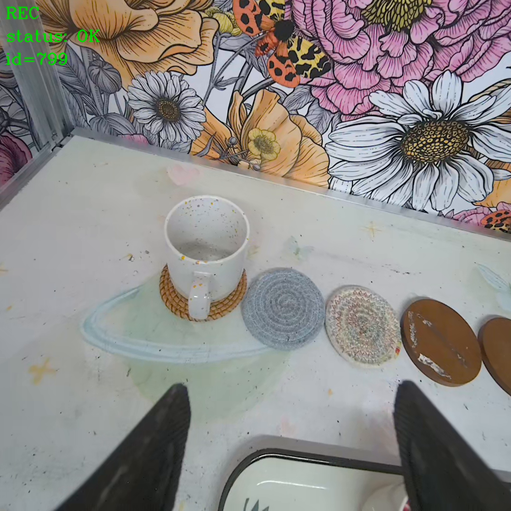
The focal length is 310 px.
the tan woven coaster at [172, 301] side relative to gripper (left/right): Left.
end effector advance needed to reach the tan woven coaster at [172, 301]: 9.3 inches.
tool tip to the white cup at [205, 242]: 13.3 inches.
